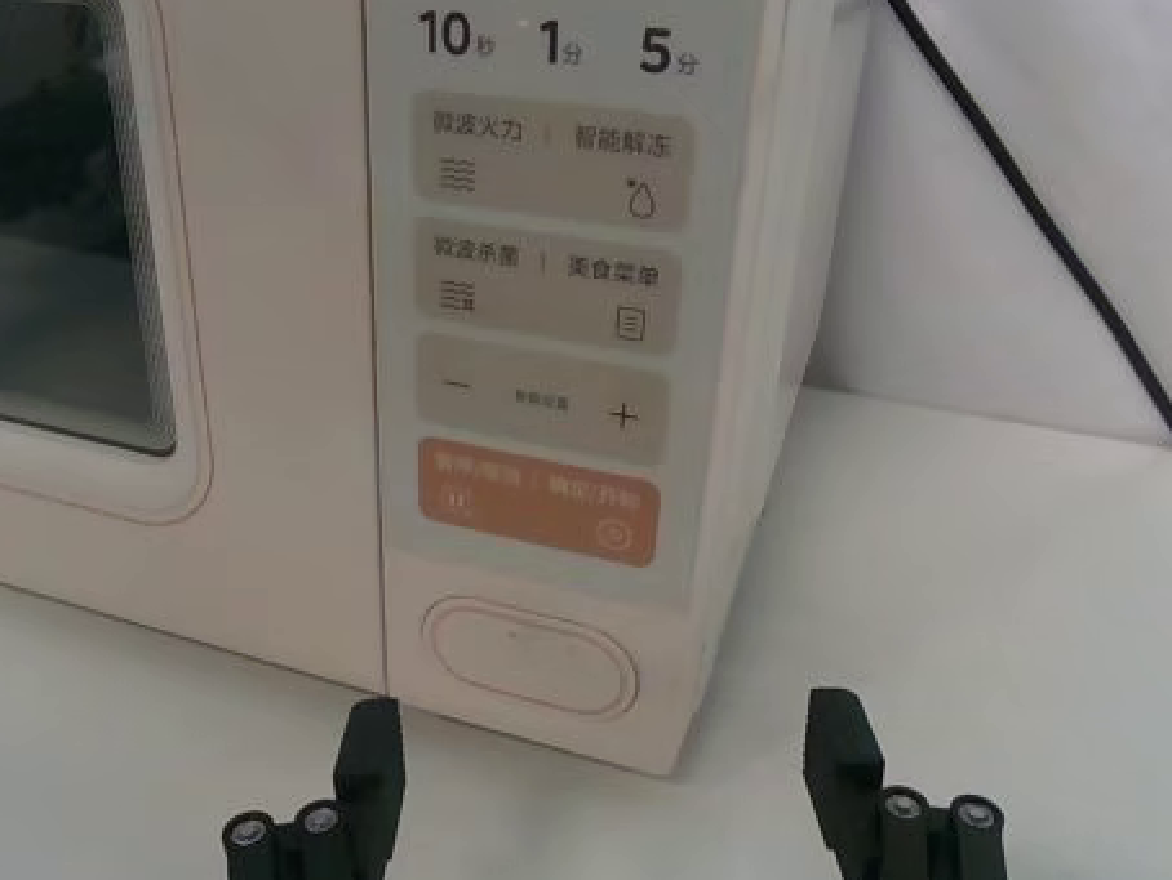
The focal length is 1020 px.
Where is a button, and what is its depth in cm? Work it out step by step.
Location: (533, 656)
Edge pixels: (421, 626), (637, 687)
Apparent size = sqrt((637 - 421)^2 + (687 - 626)^2) = 224 px
Physical size ≈ 5.8 cm
Distance from the camera = focal length * physical size / apparent size = 1020 * 5.8 / 224 = 26.4 cm
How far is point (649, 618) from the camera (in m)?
0.242
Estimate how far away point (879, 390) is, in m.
0.519
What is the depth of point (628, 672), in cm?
25.1
